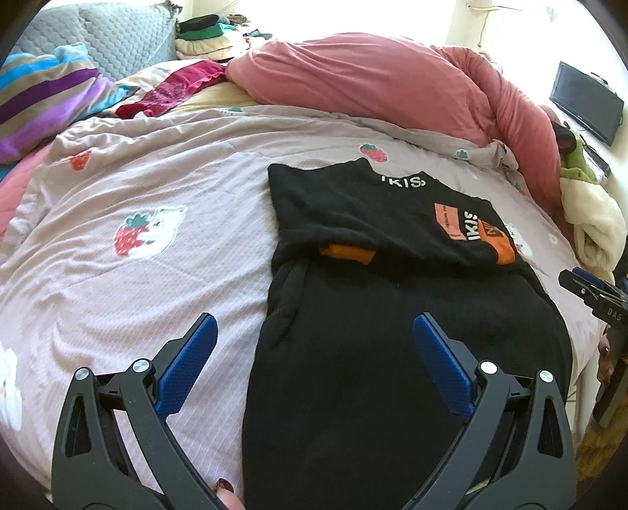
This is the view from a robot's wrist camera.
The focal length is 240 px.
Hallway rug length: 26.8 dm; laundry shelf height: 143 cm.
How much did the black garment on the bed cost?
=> I can't tell what it cost from the photo.
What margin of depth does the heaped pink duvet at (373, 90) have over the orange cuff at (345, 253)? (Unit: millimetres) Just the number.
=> 233
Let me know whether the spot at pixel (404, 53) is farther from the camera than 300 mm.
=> Yep.
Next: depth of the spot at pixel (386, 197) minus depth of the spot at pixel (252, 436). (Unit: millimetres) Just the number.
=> 223
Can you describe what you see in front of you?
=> A black top is laid out on a bed with a pale strawberry-patterned sheet, with a pink duvet heaped behind it and grippers with blue pads reaching in from the edges.
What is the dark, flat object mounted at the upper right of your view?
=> A screen, like a TV or monitor
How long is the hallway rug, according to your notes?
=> The hallway rug is 26.8 dm long.
